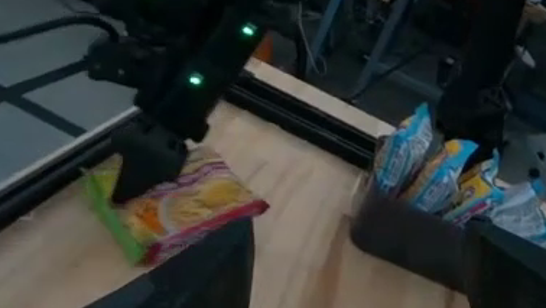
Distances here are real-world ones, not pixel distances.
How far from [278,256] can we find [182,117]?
0.554 ft

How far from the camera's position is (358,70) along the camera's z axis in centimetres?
342.5

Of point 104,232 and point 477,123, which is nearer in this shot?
point 104,232

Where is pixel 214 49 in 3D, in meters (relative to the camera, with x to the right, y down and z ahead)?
(-0.045, -0.082, 0.377)

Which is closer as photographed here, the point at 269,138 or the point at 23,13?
the point at 269,138

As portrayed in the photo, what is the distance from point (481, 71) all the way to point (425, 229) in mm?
203

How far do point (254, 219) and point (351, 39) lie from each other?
3.181m

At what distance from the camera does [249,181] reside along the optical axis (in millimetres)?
551

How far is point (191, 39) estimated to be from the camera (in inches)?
14.75

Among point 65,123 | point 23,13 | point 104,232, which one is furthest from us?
point 23,13

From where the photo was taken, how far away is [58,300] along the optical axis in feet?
1.172

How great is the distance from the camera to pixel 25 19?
2518mm

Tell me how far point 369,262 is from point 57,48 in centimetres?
229.2

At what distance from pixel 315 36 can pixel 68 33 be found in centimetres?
148.0

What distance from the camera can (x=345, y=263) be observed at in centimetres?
48.8

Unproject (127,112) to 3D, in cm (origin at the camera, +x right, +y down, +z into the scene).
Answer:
(-16.5, -4.8, 56.1)

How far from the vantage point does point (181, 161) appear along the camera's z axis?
37.1 cm

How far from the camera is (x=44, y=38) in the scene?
2424 millimetres

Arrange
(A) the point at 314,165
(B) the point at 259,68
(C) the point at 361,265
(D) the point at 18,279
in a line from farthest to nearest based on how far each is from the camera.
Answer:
(B) the point at 259,68, (A) the point at 314,165, (C) the point at 361,265, (D) the point at 18,279

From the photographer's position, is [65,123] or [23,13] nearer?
[65,123]

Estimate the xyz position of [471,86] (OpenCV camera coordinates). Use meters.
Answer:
(0.240, -0.082, 0.543)

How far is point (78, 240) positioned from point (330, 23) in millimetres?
2871

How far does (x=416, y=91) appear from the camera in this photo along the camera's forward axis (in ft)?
11.138
